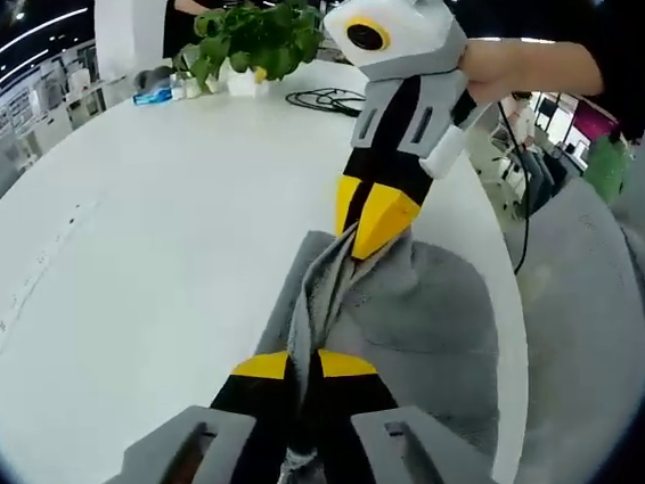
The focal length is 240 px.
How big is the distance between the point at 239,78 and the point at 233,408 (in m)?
0.673

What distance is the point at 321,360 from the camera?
3.82 inches

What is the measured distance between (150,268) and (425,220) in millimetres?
305

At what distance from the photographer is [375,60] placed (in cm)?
12.5

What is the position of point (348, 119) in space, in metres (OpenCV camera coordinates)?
(0.058, -0.268, 0.478)

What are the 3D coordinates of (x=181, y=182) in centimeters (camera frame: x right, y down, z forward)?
(-17.9, -7.6, 26.5)

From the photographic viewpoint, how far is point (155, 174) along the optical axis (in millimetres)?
273

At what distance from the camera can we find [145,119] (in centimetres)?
42.5

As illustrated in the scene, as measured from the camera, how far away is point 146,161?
295mm

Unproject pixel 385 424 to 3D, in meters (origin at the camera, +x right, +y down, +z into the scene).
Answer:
(0.018, 0.050, 0.051)

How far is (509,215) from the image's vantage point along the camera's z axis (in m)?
1.857

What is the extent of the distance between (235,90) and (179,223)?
1.667 ft

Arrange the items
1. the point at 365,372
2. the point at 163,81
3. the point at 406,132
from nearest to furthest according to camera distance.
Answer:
1. the point at 365,372
2. the point at 406,132
3. the point at 163,81

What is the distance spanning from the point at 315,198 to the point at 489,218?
0.277m

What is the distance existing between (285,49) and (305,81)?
0.365 m

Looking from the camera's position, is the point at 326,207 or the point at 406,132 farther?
the point at 326,207

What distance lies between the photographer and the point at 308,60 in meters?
0.466

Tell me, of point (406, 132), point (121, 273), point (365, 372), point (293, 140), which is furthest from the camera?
point (293, 140)

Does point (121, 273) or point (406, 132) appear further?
point (121, 273)

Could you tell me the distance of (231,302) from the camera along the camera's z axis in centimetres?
17.5

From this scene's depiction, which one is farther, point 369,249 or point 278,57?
point 278,57

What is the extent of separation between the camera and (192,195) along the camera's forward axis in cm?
25.2

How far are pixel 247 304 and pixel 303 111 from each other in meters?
0.458
